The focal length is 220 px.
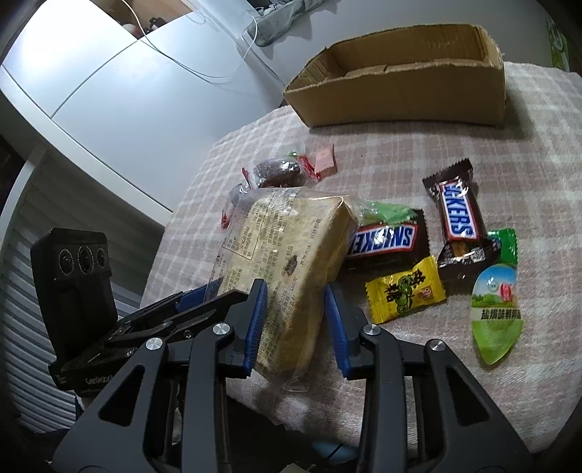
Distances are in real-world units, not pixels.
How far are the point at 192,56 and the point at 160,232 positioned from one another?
50.9 cm

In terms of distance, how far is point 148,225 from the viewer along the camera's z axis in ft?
1.508

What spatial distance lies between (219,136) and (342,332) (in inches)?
23.96

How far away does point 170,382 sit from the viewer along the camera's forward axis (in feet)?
0.188

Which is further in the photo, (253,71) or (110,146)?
(253,71)

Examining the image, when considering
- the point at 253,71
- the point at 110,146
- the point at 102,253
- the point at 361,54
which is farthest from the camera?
the point at 253,71

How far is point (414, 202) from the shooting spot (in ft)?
0.494

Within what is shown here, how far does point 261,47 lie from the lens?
590 mm

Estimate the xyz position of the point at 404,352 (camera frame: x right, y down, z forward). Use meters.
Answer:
(0.041, 0.045, 0.066)

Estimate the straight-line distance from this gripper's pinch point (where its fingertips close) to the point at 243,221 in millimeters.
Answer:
60

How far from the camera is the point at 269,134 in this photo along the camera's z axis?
347 millimetres

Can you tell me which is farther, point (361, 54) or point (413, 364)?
point (361, 54)

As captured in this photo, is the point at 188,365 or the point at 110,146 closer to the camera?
the point at 188,365

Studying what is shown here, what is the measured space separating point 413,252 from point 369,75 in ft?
0.515

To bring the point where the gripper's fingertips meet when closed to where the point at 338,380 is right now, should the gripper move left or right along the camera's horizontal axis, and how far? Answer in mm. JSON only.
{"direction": "right", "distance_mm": 28}

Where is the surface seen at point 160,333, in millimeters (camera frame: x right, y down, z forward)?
(-67, 53, 92)

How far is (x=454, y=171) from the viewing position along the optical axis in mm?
126

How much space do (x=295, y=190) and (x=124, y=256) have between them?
1.829 ft

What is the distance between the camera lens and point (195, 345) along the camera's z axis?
0.211ft

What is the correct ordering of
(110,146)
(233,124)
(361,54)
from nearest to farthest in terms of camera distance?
1. (361,54)
2. (110,146)
3. (233,124)

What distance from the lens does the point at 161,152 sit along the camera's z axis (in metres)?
0.428

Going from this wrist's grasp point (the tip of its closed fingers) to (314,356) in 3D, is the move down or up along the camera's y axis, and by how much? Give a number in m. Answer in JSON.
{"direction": "down", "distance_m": 0.049}

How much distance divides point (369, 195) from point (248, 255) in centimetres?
10.9

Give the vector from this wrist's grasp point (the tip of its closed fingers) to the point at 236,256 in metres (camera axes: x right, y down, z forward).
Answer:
(-0.037, -0.019, 0.016)

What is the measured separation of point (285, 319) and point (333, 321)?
0.028 meters

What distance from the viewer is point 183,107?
0.463 meters

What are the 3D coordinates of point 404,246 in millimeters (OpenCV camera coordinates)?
(68, 10, 123)
